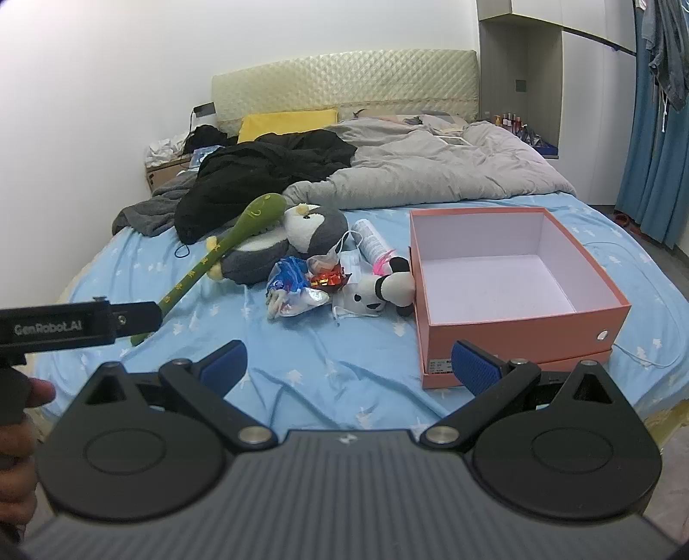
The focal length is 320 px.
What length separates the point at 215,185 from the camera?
816 mm

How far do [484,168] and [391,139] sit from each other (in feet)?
1.42

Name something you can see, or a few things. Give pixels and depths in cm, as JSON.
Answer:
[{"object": "open pink cardboard box", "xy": [517, 332], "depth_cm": 34.3}, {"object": "small black-and-white plush panda", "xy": [379, 293], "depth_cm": 52.5}]

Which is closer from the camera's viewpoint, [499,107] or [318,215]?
[318,215]

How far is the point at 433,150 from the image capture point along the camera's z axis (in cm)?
108.7

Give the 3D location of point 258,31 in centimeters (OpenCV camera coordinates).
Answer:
(-63.0, -161.6, 169.6)

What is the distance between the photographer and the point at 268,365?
466 mm

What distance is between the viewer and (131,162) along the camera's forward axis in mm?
1625

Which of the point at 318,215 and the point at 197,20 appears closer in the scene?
the point at 318,215

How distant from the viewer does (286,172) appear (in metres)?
0.90

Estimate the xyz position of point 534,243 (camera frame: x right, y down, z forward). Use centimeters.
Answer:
(41.1, -5.3, 62.7)

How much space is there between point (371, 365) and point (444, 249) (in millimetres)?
322

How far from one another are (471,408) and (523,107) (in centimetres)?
247.9

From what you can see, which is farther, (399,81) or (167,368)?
(399,81)

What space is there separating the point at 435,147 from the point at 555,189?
0.47 metres

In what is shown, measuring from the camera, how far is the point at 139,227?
96.6 centimetres

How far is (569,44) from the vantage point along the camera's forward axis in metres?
1.21

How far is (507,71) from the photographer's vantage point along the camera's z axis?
1.73 m
